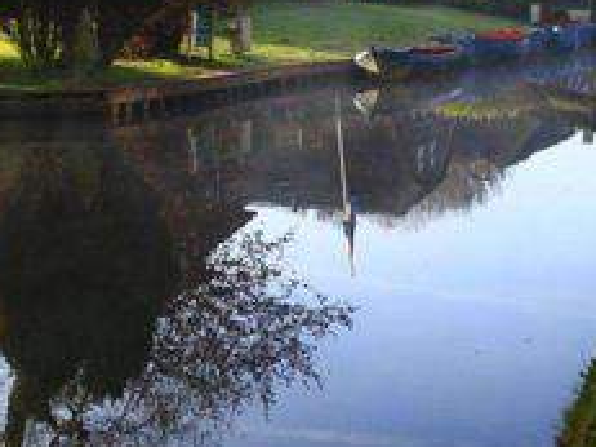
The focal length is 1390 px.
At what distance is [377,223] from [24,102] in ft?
38.3

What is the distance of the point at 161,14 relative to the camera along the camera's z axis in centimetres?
3337

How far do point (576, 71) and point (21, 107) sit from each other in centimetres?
2321

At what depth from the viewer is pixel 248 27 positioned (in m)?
37.1

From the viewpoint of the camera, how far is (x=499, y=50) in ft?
154

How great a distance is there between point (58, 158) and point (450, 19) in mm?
37449

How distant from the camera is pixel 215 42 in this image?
40.2 meters

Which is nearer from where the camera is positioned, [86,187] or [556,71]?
[86,187]

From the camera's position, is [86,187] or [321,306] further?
[86,187]

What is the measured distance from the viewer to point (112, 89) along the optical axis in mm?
26471

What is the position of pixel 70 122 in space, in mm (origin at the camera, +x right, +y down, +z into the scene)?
(-4197, -1861, 25421)

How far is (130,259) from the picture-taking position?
1350cm

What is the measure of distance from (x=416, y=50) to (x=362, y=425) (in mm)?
31113

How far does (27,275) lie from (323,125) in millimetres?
14728

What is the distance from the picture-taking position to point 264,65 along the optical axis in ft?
116

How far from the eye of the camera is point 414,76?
38944 millimetres

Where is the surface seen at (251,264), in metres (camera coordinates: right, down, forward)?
(-0.45, 0.40, 13.49)

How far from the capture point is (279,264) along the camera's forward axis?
13531mm

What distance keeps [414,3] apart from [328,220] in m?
43.7

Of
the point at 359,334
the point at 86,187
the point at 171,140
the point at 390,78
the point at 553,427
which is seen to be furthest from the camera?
the point at 390,78

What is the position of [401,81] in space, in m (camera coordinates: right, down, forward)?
(2.79, -3.87, 38.07)

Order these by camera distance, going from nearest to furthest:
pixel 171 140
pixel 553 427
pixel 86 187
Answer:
pixel 553 427 < pixel 86 187 < pixel 171 140

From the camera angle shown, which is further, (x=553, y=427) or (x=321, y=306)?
(x=321, y=306)
